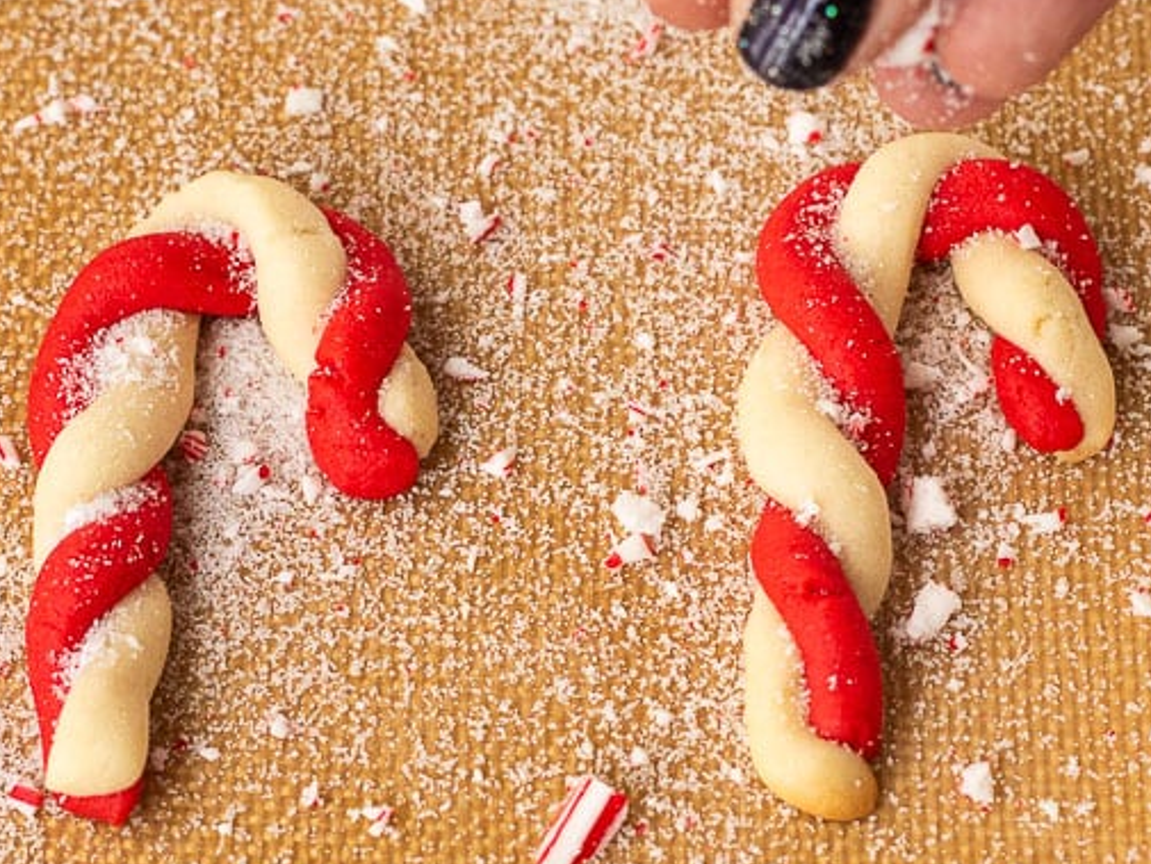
depth to the candy cane cookie at (860,418) (centimeters): 31.7
the spot at (1035,491) camera range (centimeters): 32.2
the spot at (498,162) depth estimate (centimeters): 33.5
the spot at (23,128) camera range (centimeters): 33.7
the spot at (117,862) distance from viewpoint (centimeters): 31.3
